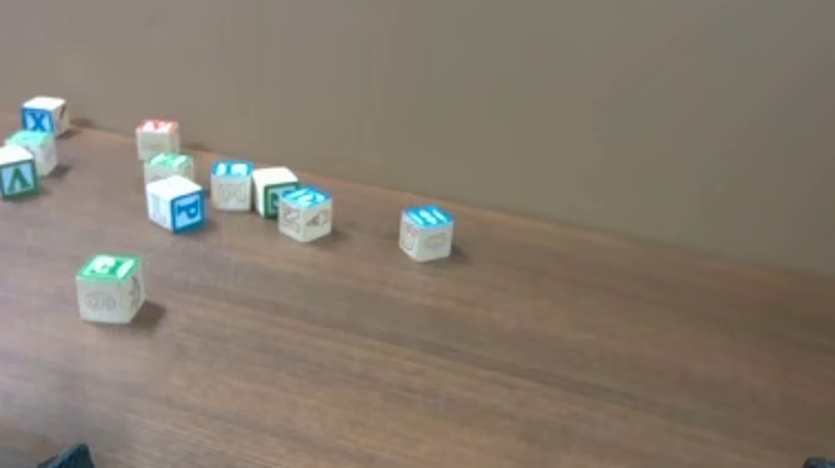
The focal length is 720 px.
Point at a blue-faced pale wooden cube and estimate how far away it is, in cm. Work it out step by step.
Position in the image: (172, 194)
Edge pixels: (172, 178), (179, 231)
Size in the image = sqrt((179 - 172)^2 + (231 - 178)^2) = 53 px
Physical size: about 4.0 cm
Depth = focal length * physical size / size in the image = 720 * 4.0 / 53 = 54.3 cm
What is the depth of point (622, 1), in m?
0.55
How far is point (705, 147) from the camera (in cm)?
58.2
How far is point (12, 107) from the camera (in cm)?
74.8
